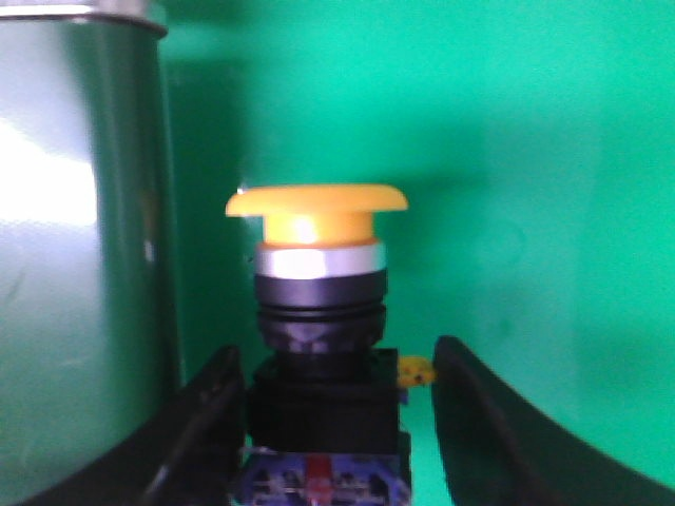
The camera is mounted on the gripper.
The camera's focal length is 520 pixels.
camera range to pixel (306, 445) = 9.6 centimetres.
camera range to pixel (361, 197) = 10.3 centimetres.
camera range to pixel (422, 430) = 7.8 centimetres.
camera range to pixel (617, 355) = 18.0 centimetres.
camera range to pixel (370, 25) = 16.1 centimetres.
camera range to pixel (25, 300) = 10.3 centimetres.
